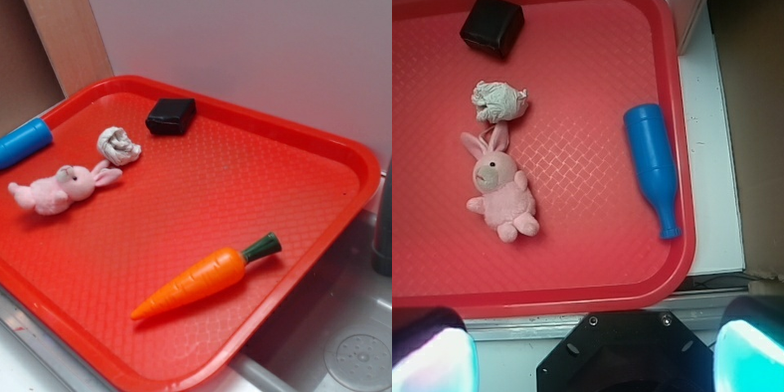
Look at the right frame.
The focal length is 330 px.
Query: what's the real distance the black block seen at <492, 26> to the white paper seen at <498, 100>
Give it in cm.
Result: It comes to 7.7 cm.
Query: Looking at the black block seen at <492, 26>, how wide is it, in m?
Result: Something like 0.046 m.
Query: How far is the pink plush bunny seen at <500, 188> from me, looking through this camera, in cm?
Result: The depth is 25.4 cm.
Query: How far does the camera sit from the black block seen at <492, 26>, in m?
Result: Its depth is about 0.280 m.
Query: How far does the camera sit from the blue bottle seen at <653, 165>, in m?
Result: The camera is 0.257 m from the blue bottle seen at <653, 165>.
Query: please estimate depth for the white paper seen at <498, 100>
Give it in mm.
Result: Around 260 mm.
